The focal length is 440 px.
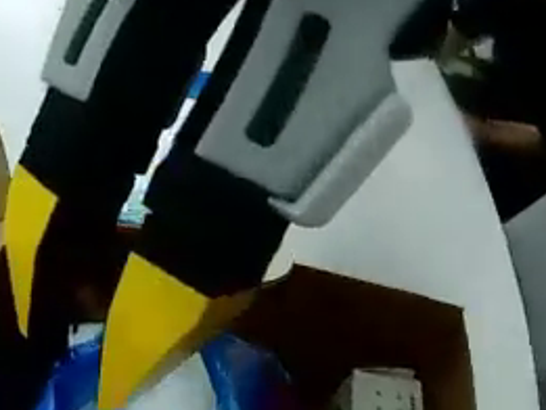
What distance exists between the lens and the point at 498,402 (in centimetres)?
21.2

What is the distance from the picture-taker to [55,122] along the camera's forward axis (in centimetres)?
9.4

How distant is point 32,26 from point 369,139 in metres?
0.553

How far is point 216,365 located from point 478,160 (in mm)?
363

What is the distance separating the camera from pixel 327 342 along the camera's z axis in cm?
15.2

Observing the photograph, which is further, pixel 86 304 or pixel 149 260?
pixel 86 304

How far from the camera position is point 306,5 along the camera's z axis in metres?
0.072

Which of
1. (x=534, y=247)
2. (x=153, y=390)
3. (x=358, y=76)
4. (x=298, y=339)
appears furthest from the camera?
(x=534, y=247)

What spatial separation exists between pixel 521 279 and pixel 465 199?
79mm

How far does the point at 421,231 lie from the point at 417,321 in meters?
0.173

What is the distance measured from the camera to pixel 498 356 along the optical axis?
0.236 metres

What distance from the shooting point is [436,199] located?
333 millimetres

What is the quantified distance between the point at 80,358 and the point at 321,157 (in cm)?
10.9

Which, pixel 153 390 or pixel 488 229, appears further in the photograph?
pixel 488 229

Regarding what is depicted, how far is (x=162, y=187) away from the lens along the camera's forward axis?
8.4 centimetres

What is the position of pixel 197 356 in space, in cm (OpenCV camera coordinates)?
(-2.5, 5.0, 13.9)

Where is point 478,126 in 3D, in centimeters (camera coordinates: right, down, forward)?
(44.5, -18.5, 88.0)

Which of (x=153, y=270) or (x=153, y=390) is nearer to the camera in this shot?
(x=153, y=270)

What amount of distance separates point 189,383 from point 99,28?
0.109 m

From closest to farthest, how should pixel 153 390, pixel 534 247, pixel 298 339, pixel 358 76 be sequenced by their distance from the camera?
pixel 358 76 < pixel 153 390 < pixel 298 339 < pixel 534 247

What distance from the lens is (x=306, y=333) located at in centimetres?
15.1

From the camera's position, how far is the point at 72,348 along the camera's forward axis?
140 millimetres

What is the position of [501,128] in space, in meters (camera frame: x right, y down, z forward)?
(0.498, -0.185, 0.869)
